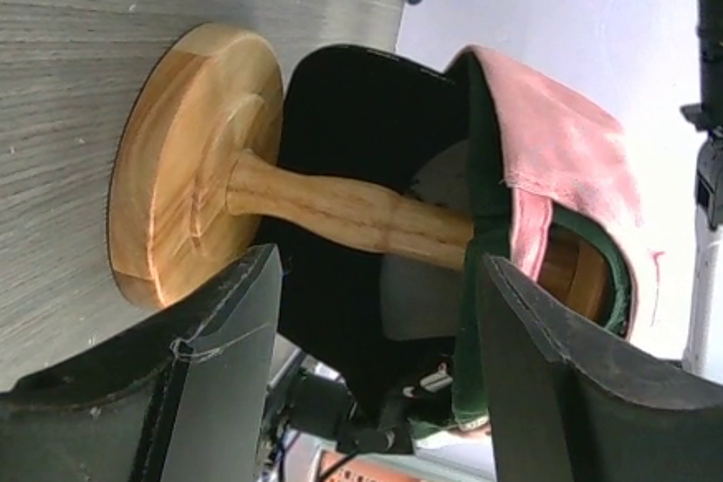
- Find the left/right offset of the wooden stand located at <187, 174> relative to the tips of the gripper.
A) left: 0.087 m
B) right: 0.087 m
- A) left: 0.087 m
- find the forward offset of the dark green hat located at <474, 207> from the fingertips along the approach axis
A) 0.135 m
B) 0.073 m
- B) 0.073 m
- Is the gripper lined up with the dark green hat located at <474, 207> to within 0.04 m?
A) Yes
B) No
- B) No
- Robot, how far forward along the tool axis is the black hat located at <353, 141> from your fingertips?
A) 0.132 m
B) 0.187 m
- B) 0.187 m
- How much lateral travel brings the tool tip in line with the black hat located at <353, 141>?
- Left: 0.018 m.
